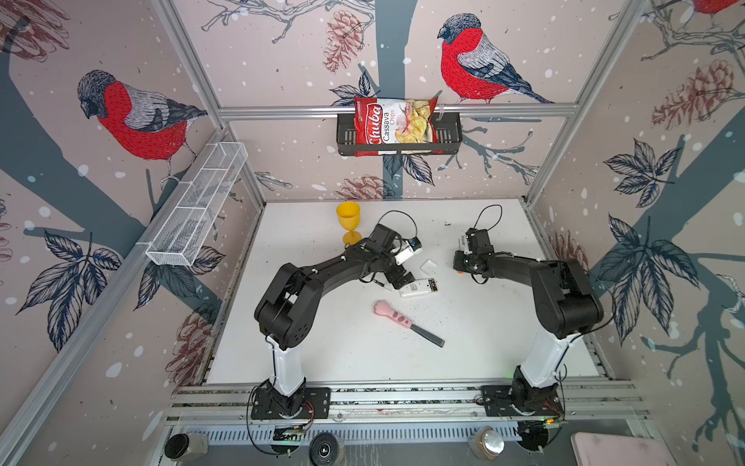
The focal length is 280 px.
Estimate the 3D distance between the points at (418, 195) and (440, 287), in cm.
46.3
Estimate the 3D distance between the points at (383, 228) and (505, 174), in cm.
71.0
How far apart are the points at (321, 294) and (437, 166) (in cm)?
82.7
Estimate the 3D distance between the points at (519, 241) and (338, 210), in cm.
70.4
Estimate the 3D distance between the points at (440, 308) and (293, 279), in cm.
54.6
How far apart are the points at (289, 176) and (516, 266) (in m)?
0.934
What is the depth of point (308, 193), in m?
1.249
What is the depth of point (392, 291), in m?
0.961
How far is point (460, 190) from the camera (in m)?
1.254
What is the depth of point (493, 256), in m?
0.733
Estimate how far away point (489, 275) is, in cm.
74.0
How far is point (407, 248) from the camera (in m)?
0.825
